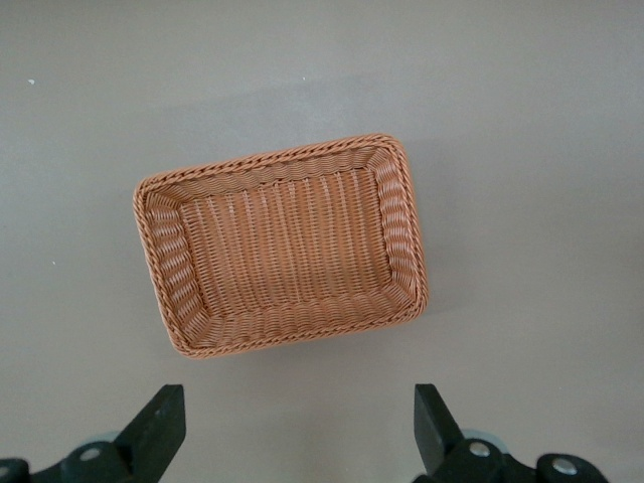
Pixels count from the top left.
[request] How far is the fingertip position from the brown basket at pixel column 289, row 246?
[1] 83.5cm
[2] 17.8cm
[3] 38.5cm
[reply] 3
